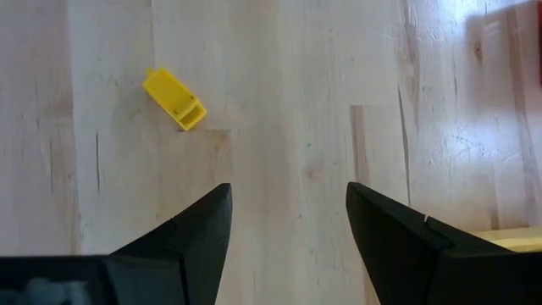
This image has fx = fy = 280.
Distance of the small yellow staple remover @ x=173, y=100 from the lens?
Answer:
6.0 inches.
Would the small yellow staple remover @ x=173, y=100 go between two walls 1.5 inches apart? Write 1 for yes and 0 for no.
Answer:
1
Give an estimate of the overall length of the small yellow staple remover @ x=173, y=100.
Answer:
1.8 inches.
